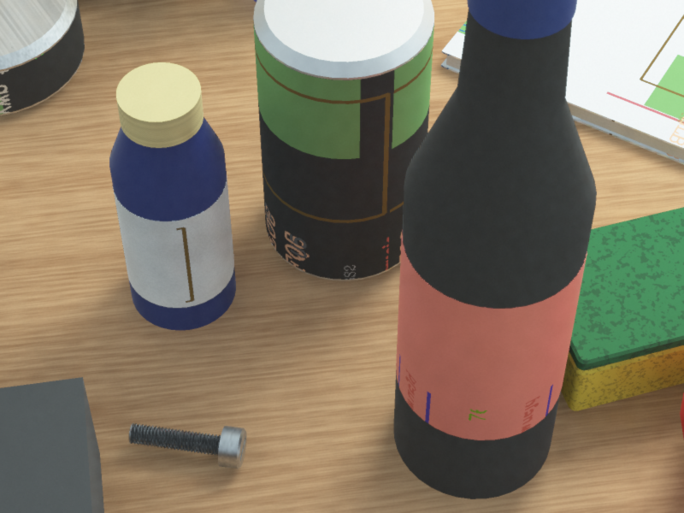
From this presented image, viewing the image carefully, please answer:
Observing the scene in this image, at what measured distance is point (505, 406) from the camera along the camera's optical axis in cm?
52.7

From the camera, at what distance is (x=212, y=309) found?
2.029 feet

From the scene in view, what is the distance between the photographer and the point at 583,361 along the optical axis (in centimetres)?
57.1

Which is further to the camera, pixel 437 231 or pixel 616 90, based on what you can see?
pixel 616 90

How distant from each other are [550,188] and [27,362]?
249mm

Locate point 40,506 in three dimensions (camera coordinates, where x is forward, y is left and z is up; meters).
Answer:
(0.514, 0.100, -0.083)

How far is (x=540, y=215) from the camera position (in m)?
0.460

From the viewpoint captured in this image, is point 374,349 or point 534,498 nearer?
point 534,498

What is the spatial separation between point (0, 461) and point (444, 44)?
311mm

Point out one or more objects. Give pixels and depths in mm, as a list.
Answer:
- bottle [172, 199]: 562 mm
- bolt [195, 442]: 576 mm

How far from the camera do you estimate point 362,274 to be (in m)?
0.631

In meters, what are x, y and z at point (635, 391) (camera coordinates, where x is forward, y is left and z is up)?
(0.597, -0.113, -0.052)

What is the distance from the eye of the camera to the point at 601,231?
2.004 ft

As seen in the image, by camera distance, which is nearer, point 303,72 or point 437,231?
point 437,231

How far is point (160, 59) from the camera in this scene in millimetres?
722

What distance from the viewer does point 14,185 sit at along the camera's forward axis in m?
0.672

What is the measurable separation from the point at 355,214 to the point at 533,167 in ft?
0.523

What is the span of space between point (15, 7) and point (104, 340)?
0.171 m
